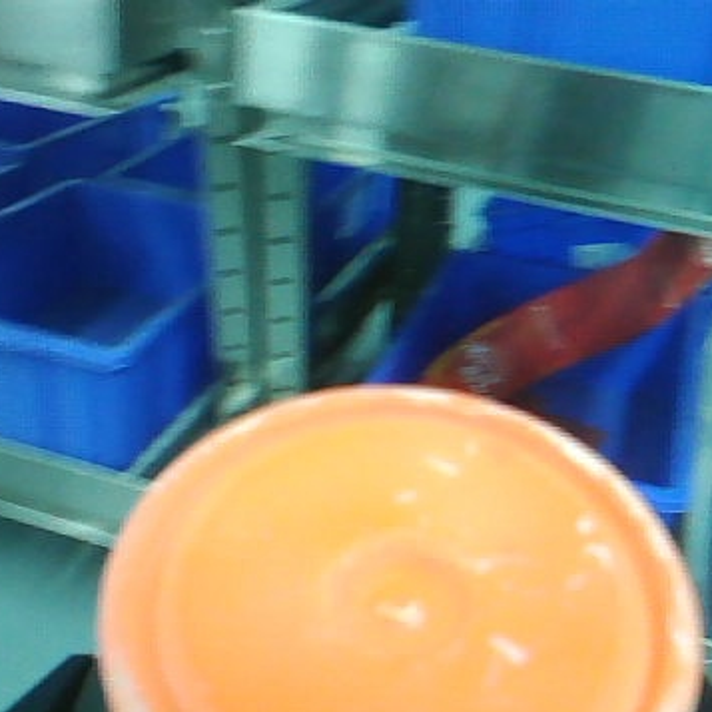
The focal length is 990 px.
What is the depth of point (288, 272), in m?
1.05
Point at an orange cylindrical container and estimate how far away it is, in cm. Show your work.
Location: (403, 661)
Edges: (100, 671), (701, 671)
Size in pixels = 701 - 100 = 601 px
True size: about 5.0 cm
Depth = focal length * true size / size in pixels = 990 * 5.0 / 601 = 8.2 cm
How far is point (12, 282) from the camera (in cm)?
138.9
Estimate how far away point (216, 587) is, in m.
0.09
